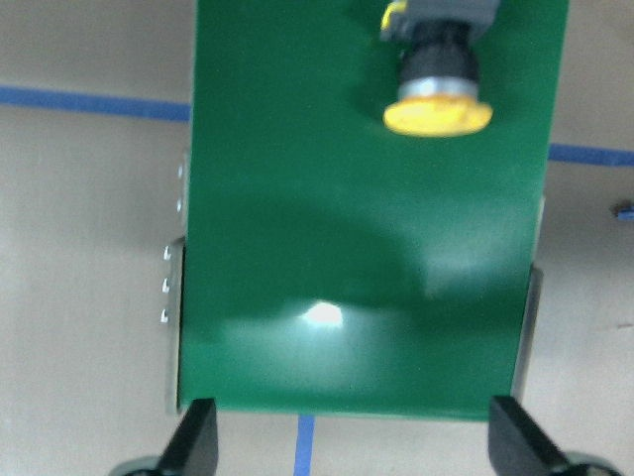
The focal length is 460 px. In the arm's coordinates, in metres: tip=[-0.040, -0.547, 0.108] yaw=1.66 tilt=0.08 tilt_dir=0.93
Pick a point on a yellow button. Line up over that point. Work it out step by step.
Yellow button: pixel (441, 114)
Spot straight below the gripper: (341, 354)
Error right in the picture ≈ 0.037 m
Error up in the picture ≈ 0.101 m
Picture right, in the arm's axes = (cos(yaw), sin(yaw)) = (cos(1.66), sin(1.66)) = (-0.089, 0.996)
Picture up, in the arm's axes = (-sin(yaw), cos(yaw)) = (-0.996, -0.089)
Move = error right × picture right + error up × picture up = 0.037 × (-0.089, 0.996) + 0.101 × (-0.996, -0.089) = (-0.104, 0.028) m
Goal = tip + move = (-0.040, -0.547) + (-0.104, 0.028) = (-0.144, -0.519) m
Length of the move = √((-0.104)² + 0.028²) = 0.108 m
Lined up already (within 0.02 m)? 0.108 ≥ 0.02, so no
